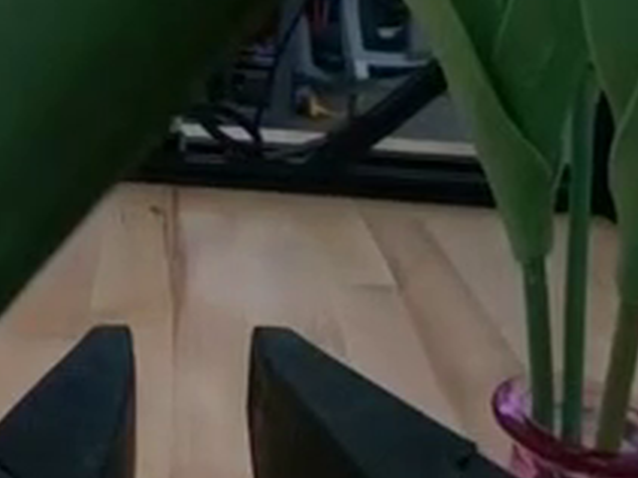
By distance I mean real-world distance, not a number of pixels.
1. Work out how far point (512, 428) is from point (518, 440). Tell me briefly.
About 0.1 in, straight-line.
2. Let me know the depth of point (306, 143). Tell me briefly.
The camera is 31.9 in from point (306, 143).
3. whats closer to the camera point (615, 379) or point (228, 304)
Tell me briefly.
Going with point (615, 379).
4. What's the depth to point (122, 276)? Tell me briefly.
I'd estimate 23.2 in.
5. Tell me the depth offset from point (512, 428) to point (243, 364). Tell me briefly.
Around 12.2 in deeper.
